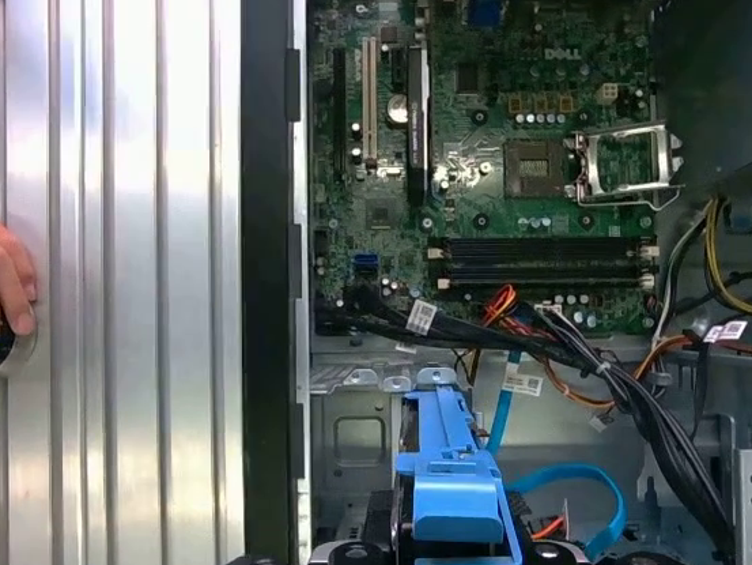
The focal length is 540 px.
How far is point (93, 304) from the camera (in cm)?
39.7
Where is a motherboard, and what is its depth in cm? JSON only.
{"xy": [448, 115], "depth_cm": 38.7}
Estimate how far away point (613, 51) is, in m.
0.388
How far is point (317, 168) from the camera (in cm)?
38.3
